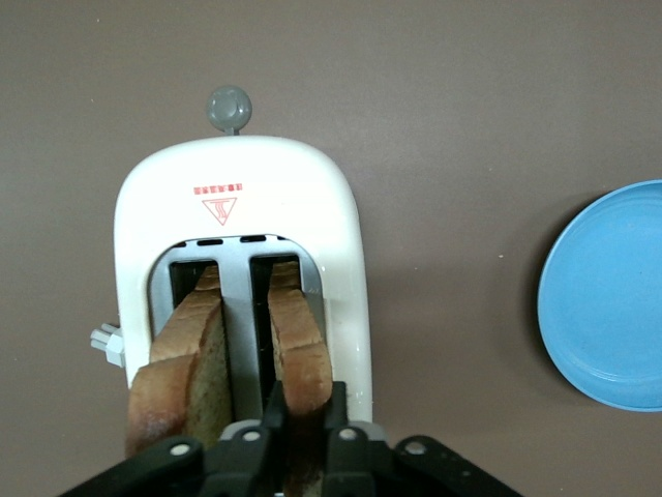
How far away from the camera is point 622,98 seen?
0.34m

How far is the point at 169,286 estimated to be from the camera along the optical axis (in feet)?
0.67

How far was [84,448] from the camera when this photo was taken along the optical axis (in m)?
0.38

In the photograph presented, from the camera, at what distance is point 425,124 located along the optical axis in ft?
1.13

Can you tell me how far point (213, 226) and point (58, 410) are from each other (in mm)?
317

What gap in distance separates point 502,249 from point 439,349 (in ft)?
0.35

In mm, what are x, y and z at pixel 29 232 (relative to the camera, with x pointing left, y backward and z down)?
(276, -360, -19)

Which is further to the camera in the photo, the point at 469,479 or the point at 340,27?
the point at 340,27

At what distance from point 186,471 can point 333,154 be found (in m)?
0.28

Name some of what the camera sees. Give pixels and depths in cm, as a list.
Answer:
- round blue plate (610, 295): 35.3 cm

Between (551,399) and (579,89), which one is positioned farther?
(551,399)

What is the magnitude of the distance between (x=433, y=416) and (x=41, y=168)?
0.42 metres

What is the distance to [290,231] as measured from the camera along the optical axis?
197 mm

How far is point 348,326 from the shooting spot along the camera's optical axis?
20.4cm

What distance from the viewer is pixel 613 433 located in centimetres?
37.1

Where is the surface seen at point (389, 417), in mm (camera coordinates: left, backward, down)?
(-51, -373, 154)

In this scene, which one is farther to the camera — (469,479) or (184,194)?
(184,194)

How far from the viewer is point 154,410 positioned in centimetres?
13.7
